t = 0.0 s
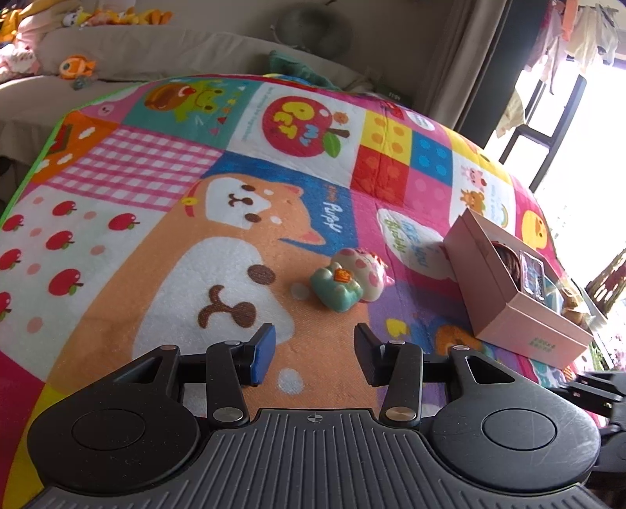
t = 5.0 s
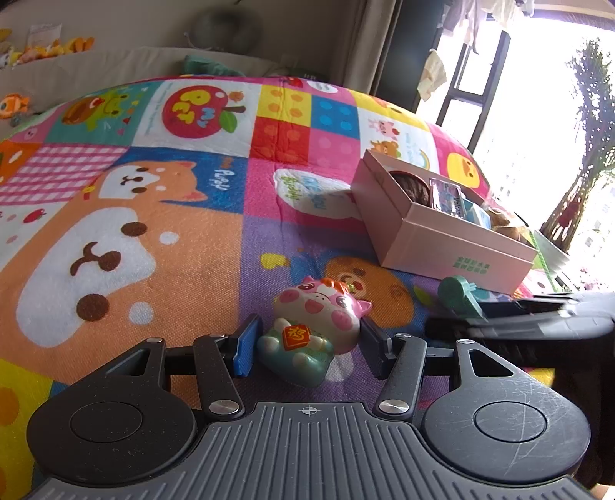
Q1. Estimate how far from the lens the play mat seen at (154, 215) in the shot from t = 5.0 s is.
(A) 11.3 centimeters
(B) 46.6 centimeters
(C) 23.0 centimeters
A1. C

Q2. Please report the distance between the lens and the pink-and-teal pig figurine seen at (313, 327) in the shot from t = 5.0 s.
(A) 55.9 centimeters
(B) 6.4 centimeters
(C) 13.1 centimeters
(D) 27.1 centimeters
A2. C

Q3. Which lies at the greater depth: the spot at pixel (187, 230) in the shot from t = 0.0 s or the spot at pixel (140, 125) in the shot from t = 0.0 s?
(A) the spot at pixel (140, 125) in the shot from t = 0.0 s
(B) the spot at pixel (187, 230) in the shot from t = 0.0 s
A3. A

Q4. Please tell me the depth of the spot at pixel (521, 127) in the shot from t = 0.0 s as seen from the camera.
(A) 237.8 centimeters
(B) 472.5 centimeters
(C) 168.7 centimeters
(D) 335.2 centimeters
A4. A

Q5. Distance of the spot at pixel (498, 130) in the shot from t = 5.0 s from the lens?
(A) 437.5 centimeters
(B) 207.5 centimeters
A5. B

